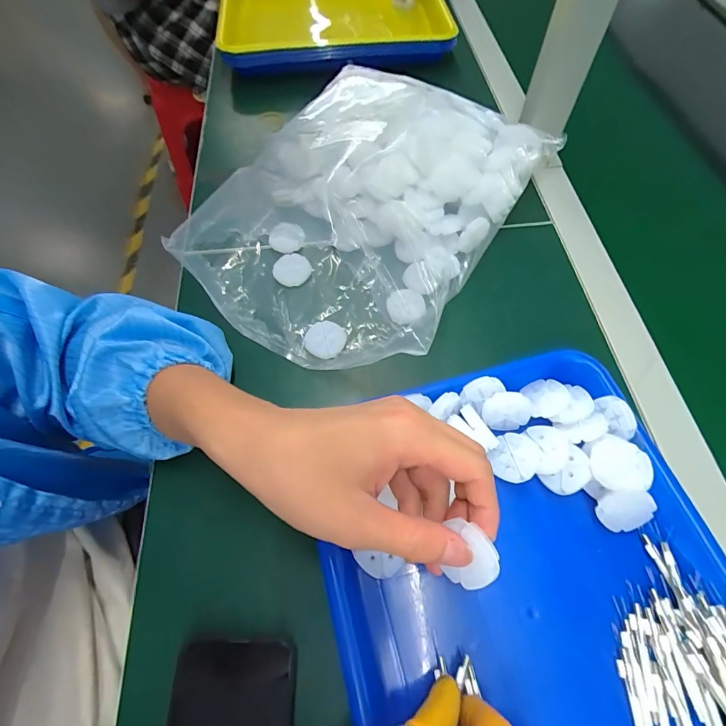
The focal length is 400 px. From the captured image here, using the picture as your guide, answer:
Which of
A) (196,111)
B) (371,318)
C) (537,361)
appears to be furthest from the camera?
(196,111)

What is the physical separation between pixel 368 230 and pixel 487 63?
100.7 cm

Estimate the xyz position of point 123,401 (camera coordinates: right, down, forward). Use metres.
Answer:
(-0.162, 0.026, 0.272)

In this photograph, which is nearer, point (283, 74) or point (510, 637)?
point (510, 637)

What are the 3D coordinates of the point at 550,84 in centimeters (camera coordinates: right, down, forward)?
(20.4, -30.3, 43.6)

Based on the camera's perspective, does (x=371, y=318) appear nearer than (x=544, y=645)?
No

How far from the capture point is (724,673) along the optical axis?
0.225 m

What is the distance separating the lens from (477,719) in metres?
0.205

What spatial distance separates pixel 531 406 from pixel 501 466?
0.170 feet

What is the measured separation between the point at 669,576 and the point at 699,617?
0.084ft

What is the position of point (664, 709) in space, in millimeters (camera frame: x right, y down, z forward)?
(175, 202, 233)

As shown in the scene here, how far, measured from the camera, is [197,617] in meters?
0.274

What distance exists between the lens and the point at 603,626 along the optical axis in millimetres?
254

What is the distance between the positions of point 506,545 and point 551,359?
144 mm

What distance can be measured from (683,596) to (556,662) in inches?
3.51

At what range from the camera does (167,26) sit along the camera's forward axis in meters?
0.988

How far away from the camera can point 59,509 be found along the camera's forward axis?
0.897ft

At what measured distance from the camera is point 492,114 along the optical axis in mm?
443

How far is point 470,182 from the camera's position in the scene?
0.400 meters

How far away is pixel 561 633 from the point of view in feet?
0.830

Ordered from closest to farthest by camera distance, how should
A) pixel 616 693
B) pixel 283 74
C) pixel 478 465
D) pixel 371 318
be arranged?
pixel 478 465 < pixel 616 693 < pixel 371 318 < pixel 283 74

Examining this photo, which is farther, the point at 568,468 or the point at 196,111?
the point at 196,111

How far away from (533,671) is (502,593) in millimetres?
45
